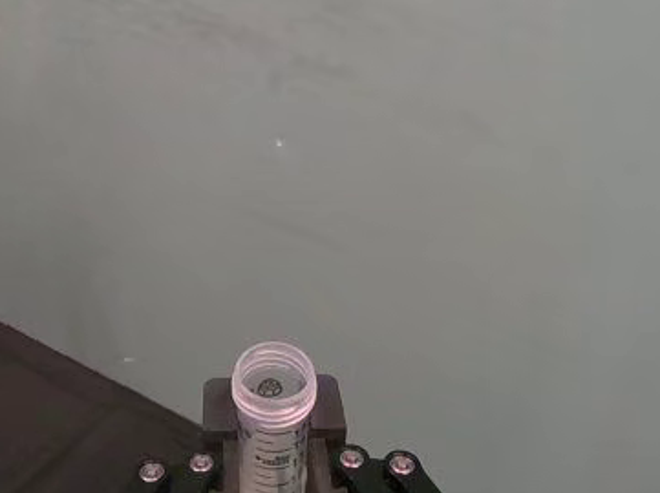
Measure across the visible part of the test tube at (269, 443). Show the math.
Physical size ≈ 1.3 cm
Opposite edges: (240, 443), (306, 443)
Size in pixels = 306 − 240 = 66 px
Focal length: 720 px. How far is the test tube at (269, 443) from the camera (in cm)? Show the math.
Distance from the camera = focal length × physical size ÷ size in pixels = 720 × 1.3 ÷ 66 = 14.2 cm
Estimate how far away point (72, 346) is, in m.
0.934
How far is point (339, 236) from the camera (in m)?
0.740
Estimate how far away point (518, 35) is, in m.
0.621
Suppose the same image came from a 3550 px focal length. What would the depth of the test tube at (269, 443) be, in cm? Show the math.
Distance from the camera = focal length × physical size ÷ size in pixels = 3550 × 1.3 ÷ 66 = 69.9 cm
